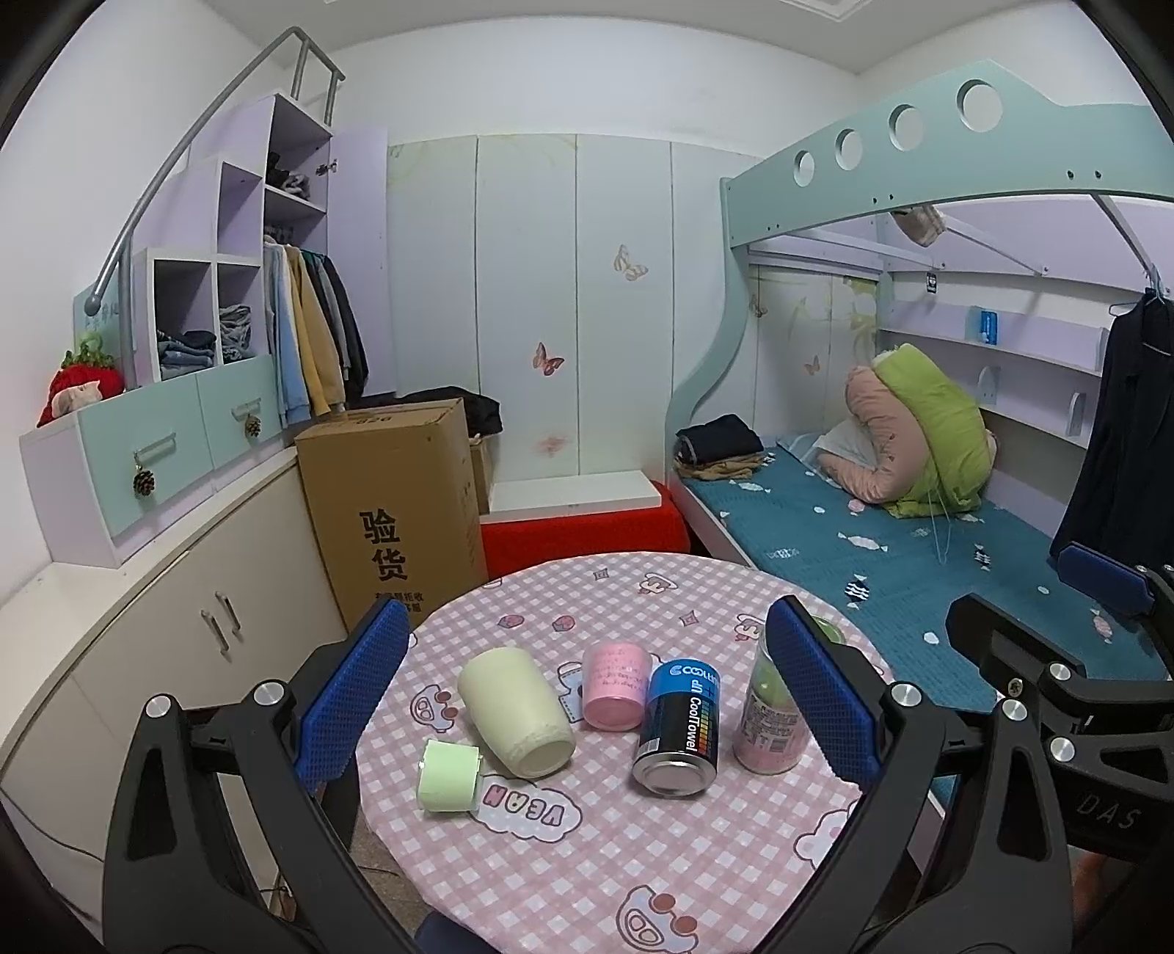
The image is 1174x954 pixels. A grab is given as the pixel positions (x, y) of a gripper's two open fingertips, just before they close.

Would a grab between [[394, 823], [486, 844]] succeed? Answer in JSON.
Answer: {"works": false, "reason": "misses"}

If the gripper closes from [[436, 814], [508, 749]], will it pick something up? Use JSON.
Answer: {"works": false, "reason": "blocked"}

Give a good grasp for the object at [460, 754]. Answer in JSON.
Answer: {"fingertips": [[410, 767], [507, 797]]}

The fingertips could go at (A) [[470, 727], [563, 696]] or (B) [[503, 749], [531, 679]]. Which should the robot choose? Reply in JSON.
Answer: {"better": "A", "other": "too_narrow"}

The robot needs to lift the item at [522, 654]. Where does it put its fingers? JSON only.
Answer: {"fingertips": [[470, 729], [564, 692]]}

